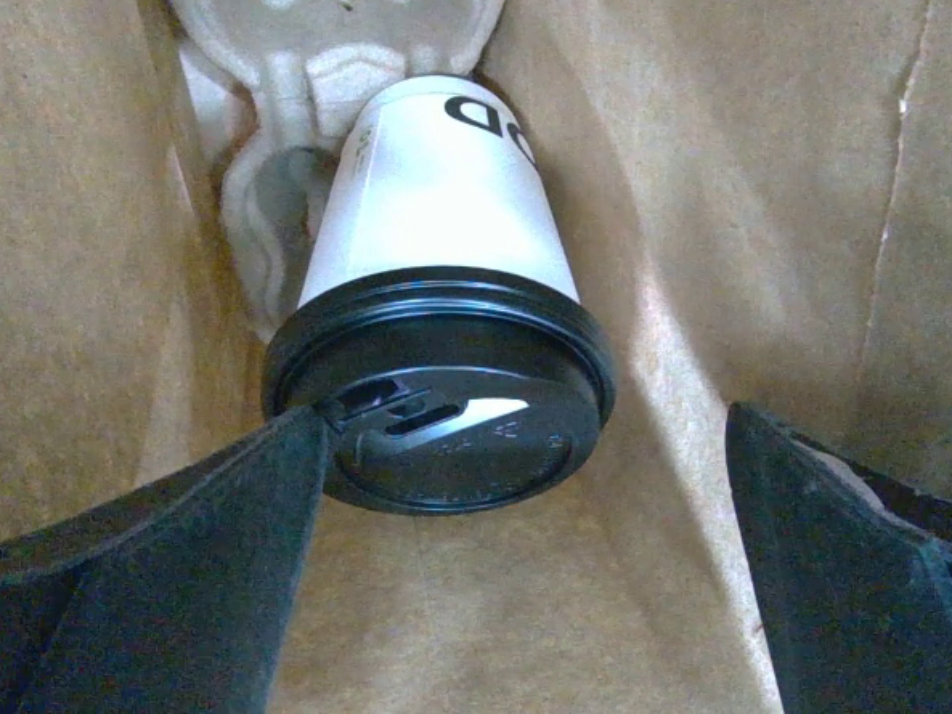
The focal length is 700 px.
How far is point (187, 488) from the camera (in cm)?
9.7
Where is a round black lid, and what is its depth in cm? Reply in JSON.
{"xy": [447, 360], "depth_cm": 14.2}
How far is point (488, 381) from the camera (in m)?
0.15
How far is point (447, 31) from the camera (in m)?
0.23
